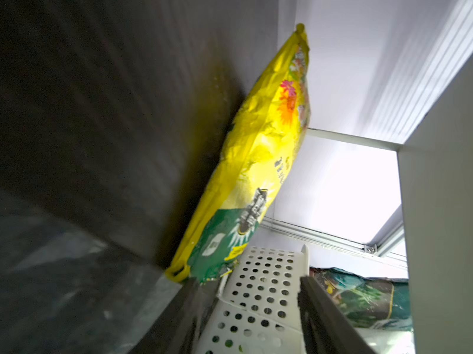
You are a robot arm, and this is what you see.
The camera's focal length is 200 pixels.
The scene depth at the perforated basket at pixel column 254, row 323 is 16.8 cm.
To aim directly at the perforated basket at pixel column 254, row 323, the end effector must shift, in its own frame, down.
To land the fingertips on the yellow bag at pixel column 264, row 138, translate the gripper 0.8 cm to the right, 5.9 cm up and 3.4 cm forward.
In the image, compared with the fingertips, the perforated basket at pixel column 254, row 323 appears lower.
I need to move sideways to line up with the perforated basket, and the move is 0.6 cm to the right.
